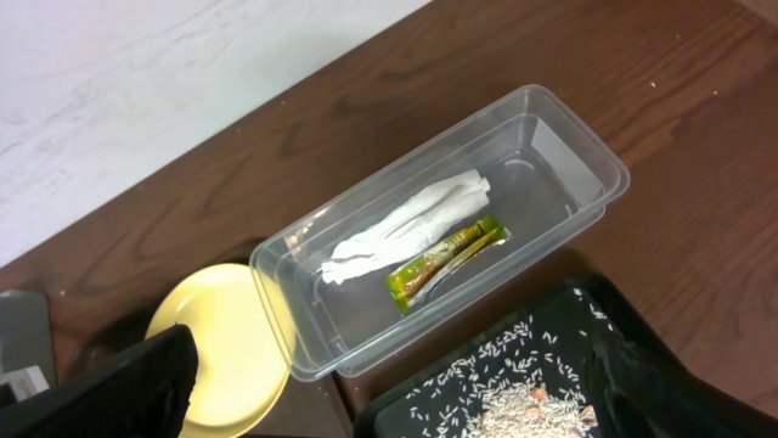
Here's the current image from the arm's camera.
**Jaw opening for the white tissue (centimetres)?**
Roughly 5.4 cm

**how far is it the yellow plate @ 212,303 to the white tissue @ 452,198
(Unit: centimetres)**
Roughly 30.7 cm

